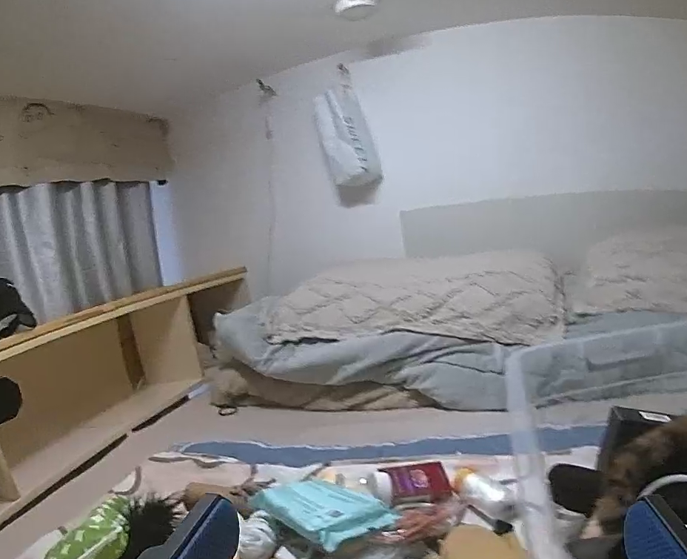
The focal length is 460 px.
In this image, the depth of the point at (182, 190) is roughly 1621 millimeters.
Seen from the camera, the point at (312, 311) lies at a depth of 1055 millimeters.
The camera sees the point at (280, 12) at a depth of 1058 millimeters.
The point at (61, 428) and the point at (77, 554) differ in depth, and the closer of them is the point at (77, 554).
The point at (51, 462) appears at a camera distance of 804 millimeters.
